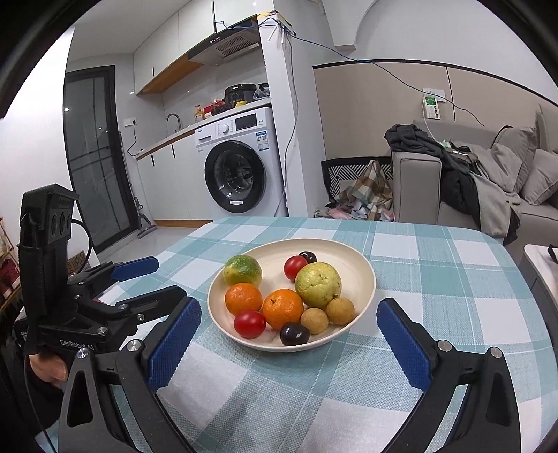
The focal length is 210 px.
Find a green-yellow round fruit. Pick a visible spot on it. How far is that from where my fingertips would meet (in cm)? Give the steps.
Where the fingertips would meet: at (291, 299), depth ≈ 12.9 cm
Green-yellow round fruit: at (243, 268), depth ≈ 24.2 cm
Ahead = object depth − fingertip depth = 24.2 − 12.9 = 11.3 cm
Right of the fingertips ≈ -5.4 cm
Down from the fingertips ≈ -0.5 cm
Distance = √(ahead² + right² + down²) = √(11.3² + (-5.4)² + (-0.5)²) = 12.5 cm
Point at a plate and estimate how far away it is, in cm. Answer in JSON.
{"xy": [355, 269], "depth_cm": 26.2}
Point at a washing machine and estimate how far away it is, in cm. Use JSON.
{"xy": [237, 147], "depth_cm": 115.5}
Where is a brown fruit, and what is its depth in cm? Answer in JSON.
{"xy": [340, 310], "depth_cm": 18.4}
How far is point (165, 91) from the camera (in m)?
1.789
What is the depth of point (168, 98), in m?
1.819
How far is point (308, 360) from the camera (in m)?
0.173
